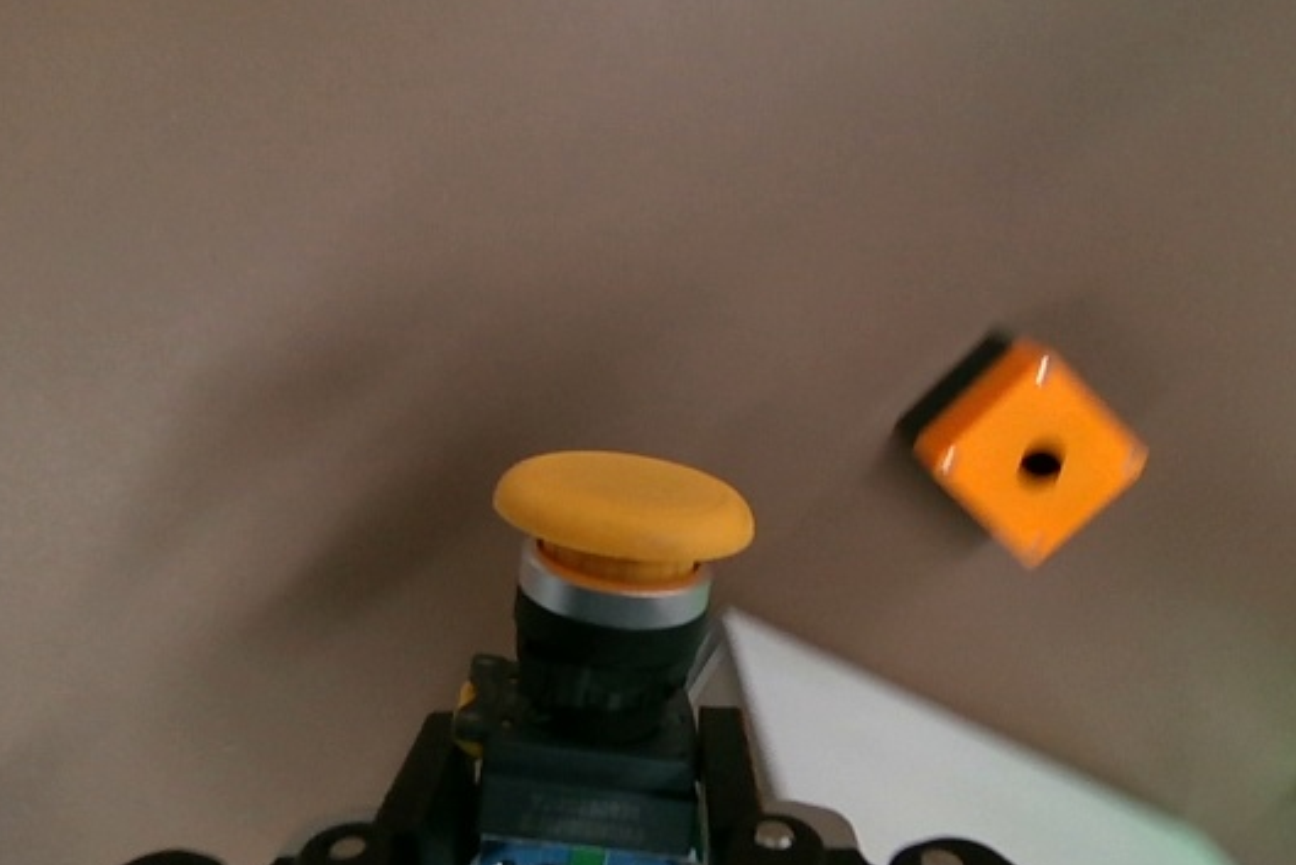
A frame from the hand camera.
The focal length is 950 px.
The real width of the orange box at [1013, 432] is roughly 9.6cm.
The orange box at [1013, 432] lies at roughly 43.5cm from the camera.
